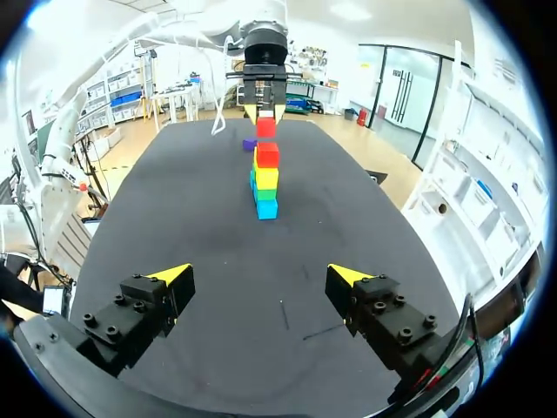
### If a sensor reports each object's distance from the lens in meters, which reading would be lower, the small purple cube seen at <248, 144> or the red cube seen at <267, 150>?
the red cube

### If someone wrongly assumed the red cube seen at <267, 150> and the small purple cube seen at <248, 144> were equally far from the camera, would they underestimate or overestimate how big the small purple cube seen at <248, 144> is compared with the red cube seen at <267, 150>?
underestimate

